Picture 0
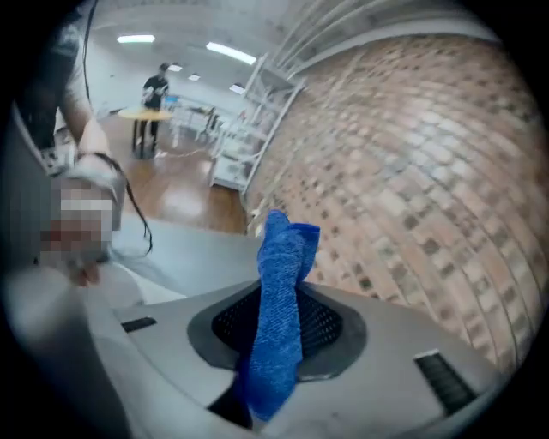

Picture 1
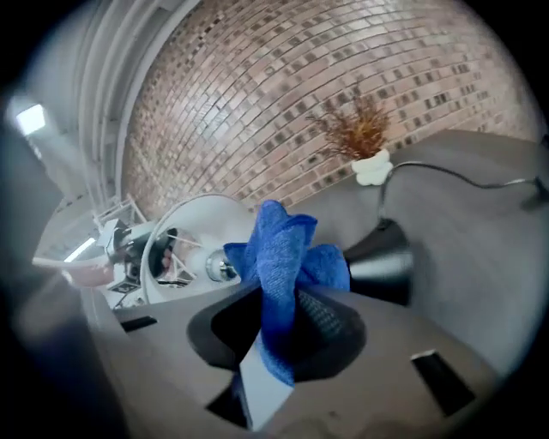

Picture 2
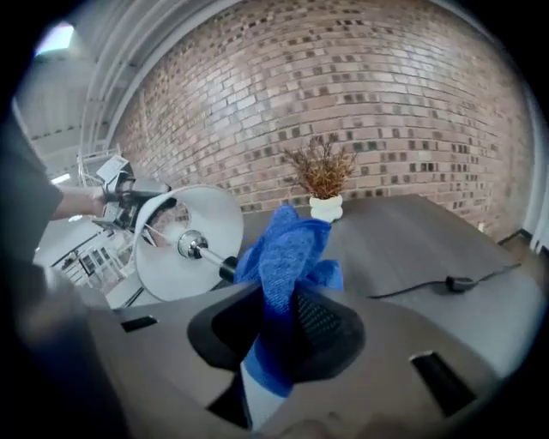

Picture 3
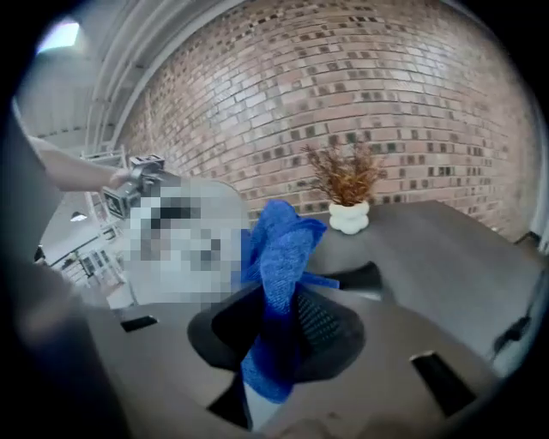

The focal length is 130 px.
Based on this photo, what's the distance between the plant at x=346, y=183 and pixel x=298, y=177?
Estimated: 37.2 centimetres.
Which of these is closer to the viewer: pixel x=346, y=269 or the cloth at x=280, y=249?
The cloth at x=280, y=249 sits closer.
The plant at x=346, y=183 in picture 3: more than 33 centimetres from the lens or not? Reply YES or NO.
NO
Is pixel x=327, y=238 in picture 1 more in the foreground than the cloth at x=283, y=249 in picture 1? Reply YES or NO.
NO
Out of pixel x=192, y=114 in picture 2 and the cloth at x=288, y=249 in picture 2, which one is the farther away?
The farther one is pixel x=192, y=114 in picture 2.
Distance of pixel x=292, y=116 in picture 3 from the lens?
Maybe 50.6 centimetres.
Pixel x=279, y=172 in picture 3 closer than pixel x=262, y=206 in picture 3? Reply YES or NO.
YES
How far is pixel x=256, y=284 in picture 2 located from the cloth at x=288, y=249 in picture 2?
Looks like 3.8 centimetres.
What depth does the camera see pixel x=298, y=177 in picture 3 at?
It's 60.9 centimetres away.
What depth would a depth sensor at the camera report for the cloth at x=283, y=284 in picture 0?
Roughly 9.2 centimetres from the viewpoint.
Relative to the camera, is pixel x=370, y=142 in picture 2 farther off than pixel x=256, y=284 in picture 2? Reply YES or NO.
YES
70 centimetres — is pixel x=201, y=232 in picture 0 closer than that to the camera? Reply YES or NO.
YES
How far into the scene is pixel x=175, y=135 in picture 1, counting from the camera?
It's about 69.5 centimetres away.
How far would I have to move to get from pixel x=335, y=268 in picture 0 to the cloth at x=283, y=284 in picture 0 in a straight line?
Best guess: 51.3 centimetres.
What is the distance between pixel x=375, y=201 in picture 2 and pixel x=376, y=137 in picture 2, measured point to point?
Estimated: 32.5 centimetres.
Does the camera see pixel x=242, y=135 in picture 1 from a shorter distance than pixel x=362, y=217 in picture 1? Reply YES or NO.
NO
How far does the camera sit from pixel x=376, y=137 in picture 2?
Estimated at 46.9 centimetres.
